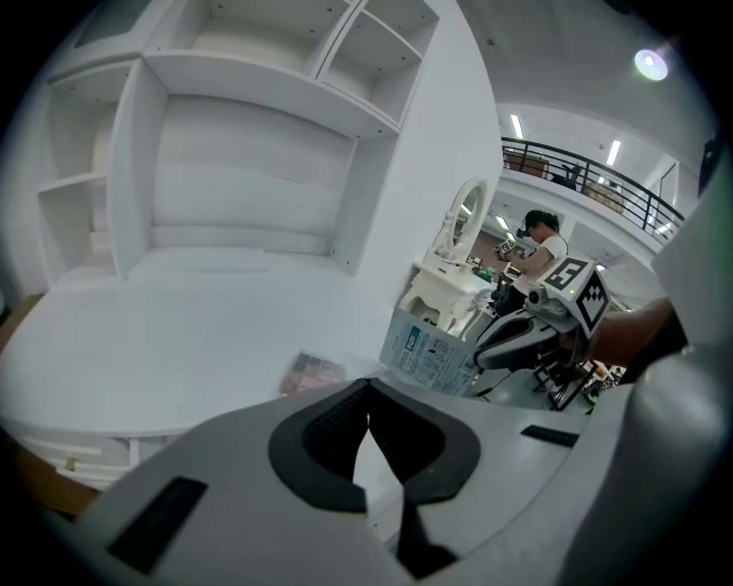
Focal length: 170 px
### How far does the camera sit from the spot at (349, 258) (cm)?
about 66 cm

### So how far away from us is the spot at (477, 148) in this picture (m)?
about 0.98 m

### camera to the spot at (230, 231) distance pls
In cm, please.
about 49 cm

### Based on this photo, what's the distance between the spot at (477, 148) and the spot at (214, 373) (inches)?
about 73 in

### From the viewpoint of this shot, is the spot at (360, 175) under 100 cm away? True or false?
true

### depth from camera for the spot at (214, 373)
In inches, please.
about 7 in

